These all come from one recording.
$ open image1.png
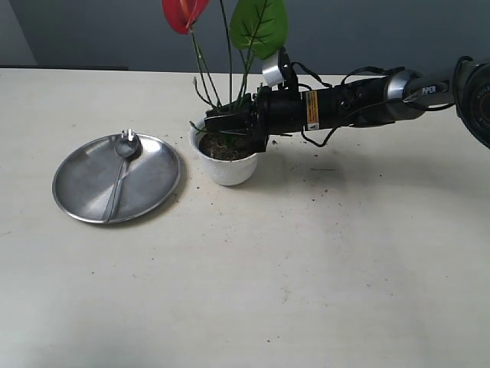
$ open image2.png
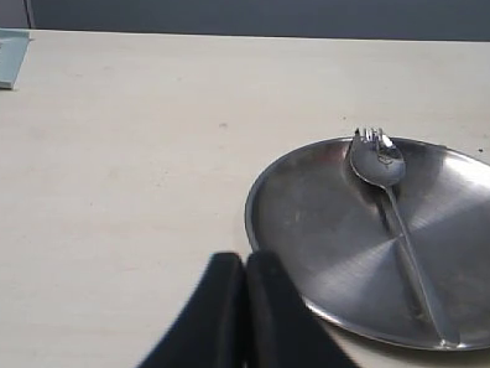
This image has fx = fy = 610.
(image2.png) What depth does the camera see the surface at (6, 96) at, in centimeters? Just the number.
55.5
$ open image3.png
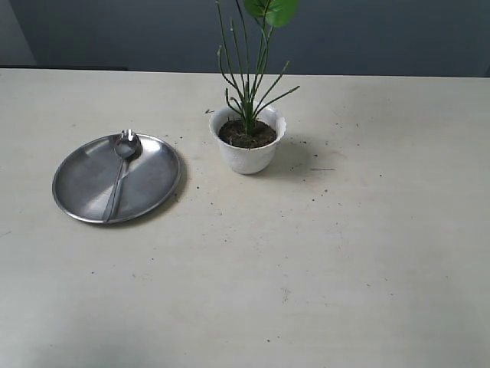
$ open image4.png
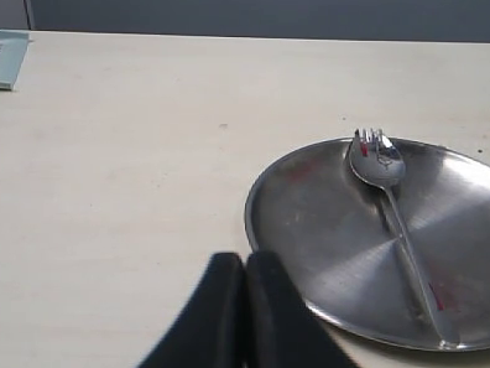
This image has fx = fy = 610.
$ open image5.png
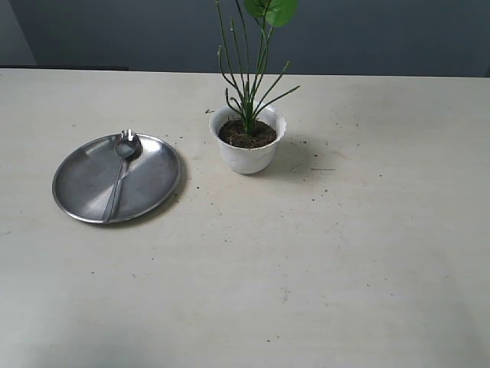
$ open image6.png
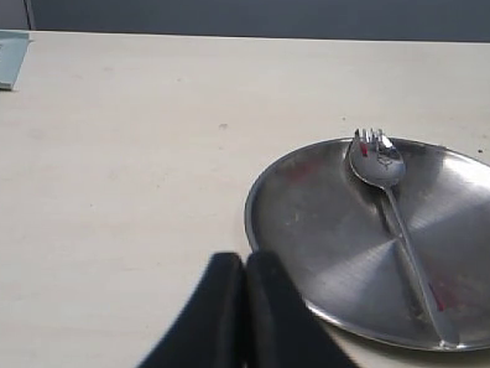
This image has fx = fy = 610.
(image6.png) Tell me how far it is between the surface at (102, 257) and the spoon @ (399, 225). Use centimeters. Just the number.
19.7
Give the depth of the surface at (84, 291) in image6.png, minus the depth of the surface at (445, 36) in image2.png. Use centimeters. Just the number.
-66.1
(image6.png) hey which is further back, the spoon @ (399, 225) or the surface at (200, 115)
surface at (200, 115)
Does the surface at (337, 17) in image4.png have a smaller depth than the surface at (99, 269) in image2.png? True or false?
false
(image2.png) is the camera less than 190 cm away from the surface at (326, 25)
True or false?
true
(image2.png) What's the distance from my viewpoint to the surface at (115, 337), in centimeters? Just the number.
34.1
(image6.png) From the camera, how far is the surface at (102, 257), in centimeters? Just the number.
39.2
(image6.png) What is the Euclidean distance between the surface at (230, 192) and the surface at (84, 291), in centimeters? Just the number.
13.0
